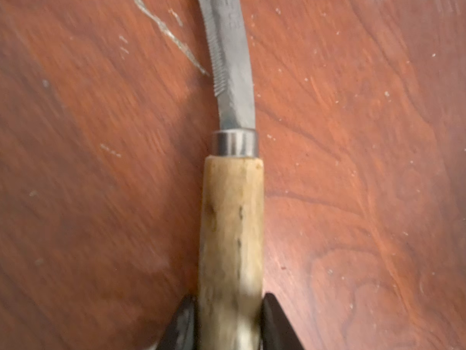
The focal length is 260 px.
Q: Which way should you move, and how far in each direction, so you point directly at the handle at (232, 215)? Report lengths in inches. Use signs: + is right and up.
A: 0.0, 1.4
